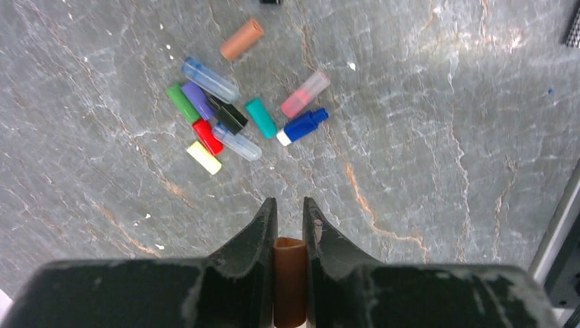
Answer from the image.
(1) please estimate depth for the point at (121, 152)
Use mm. No need to be exact. Write numbers in words.
Solution: Two hundred seventy-two millimetres
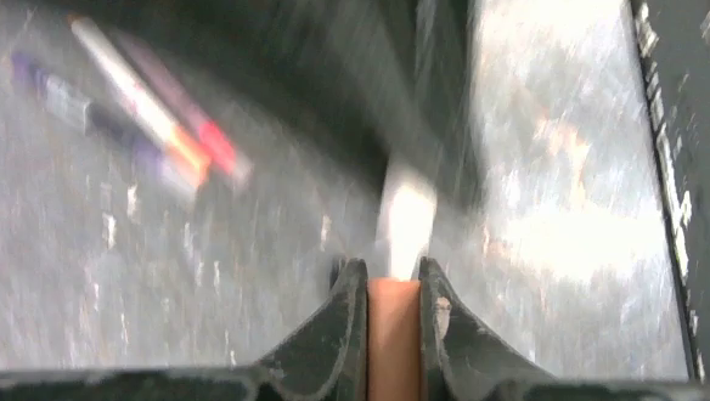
(2) please estimate depth for the point at (444, 345)
Use mm. No need to be exact. Write numbers in words.
Solution: Eighty-five millimetres
